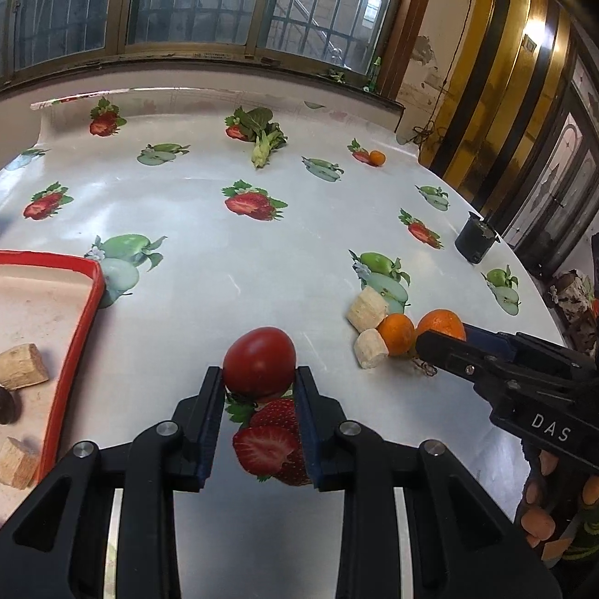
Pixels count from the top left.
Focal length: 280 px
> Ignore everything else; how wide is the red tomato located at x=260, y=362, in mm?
29
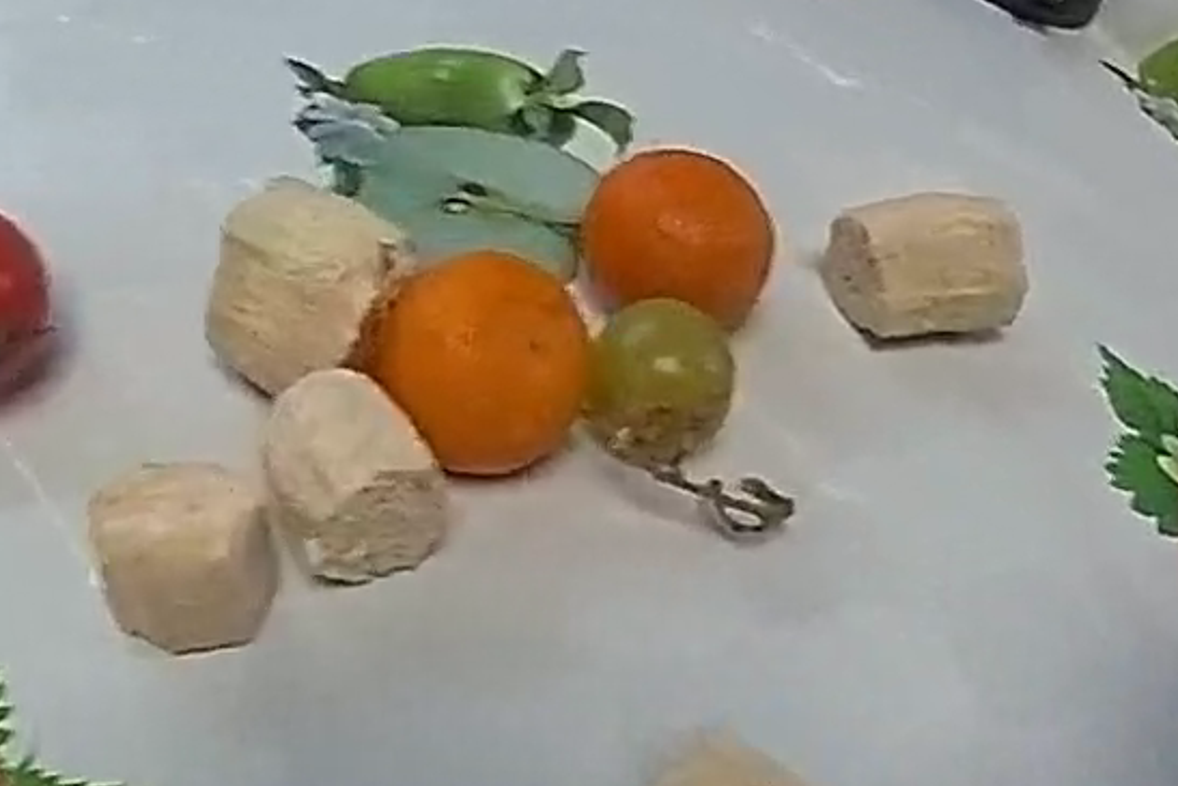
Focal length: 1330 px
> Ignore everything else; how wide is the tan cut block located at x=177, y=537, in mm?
25
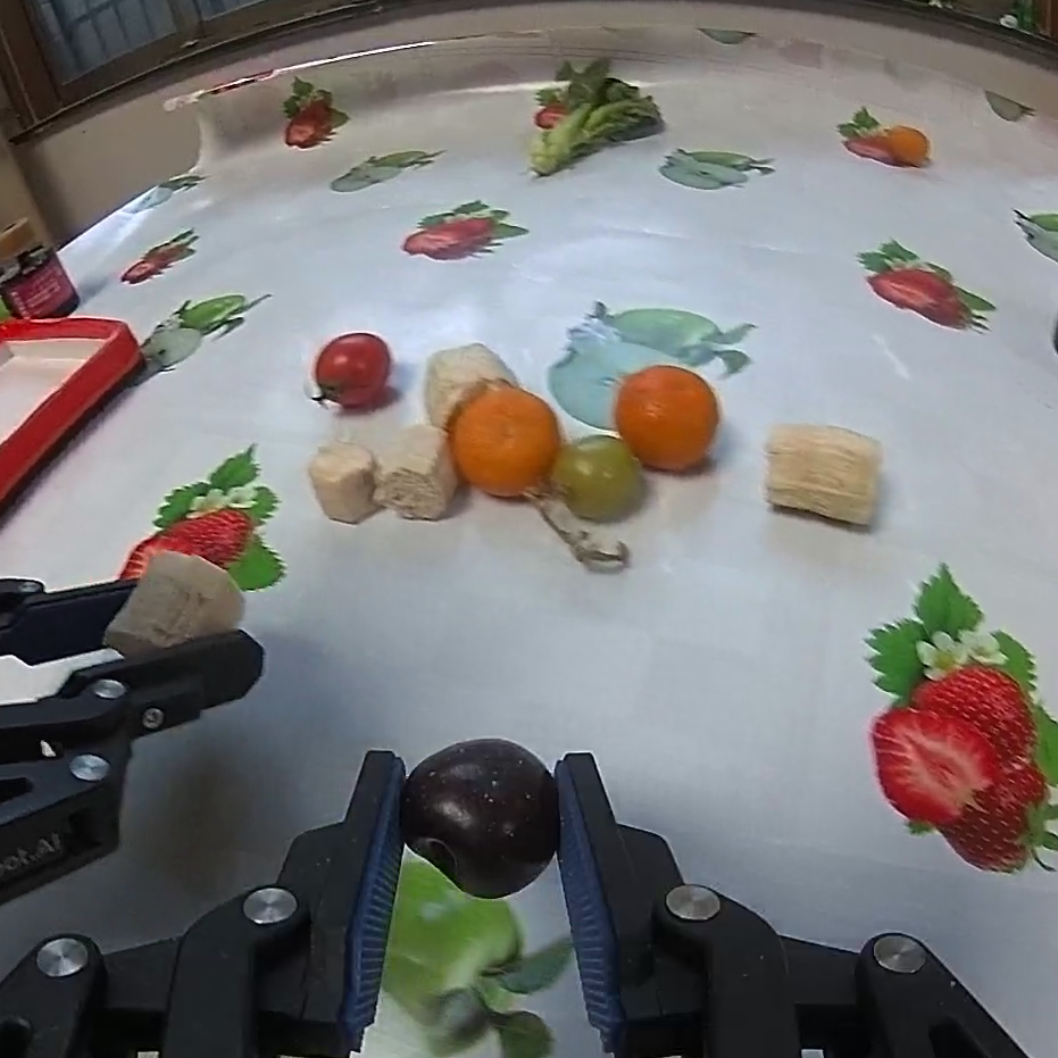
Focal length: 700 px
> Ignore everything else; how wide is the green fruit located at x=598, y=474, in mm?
26
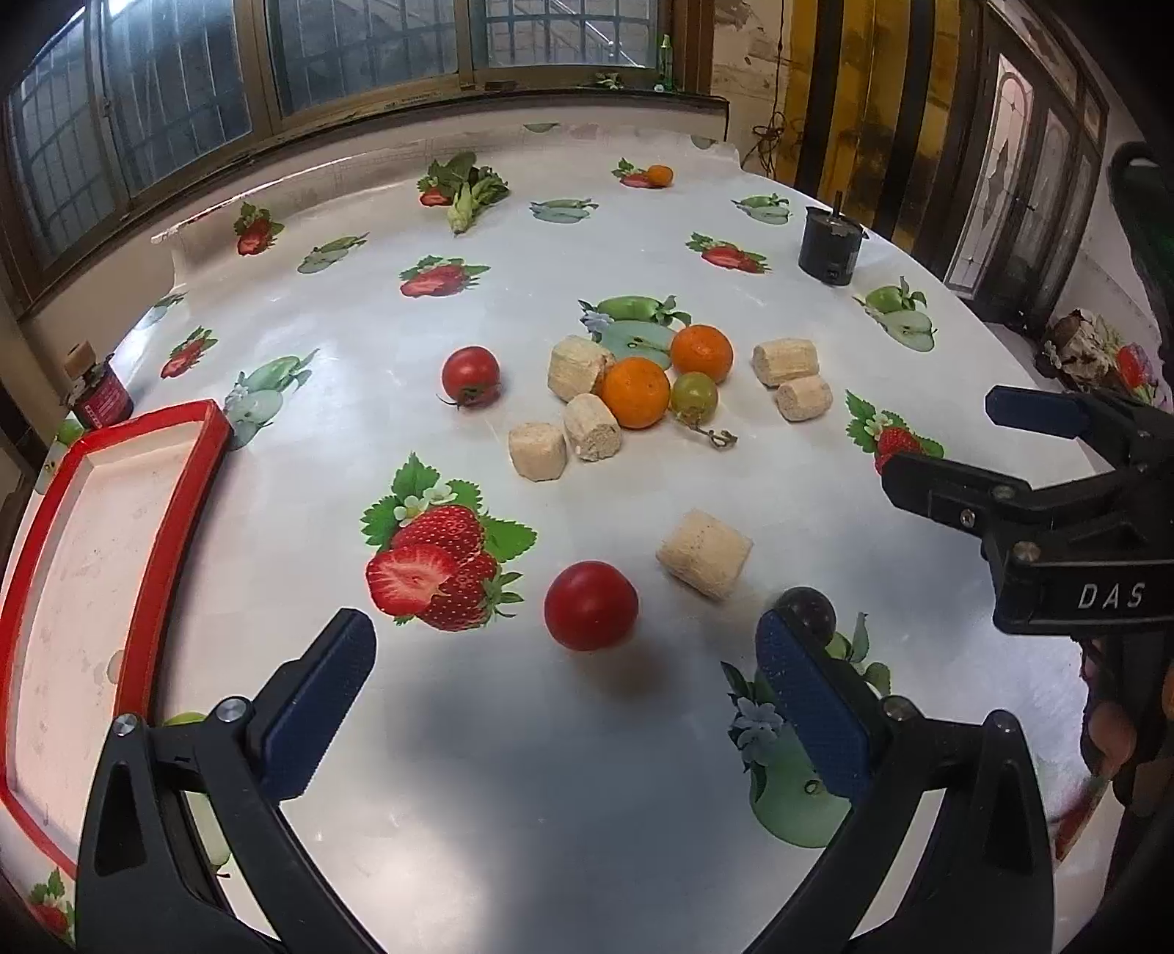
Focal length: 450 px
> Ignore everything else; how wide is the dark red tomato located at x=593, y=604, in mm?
32
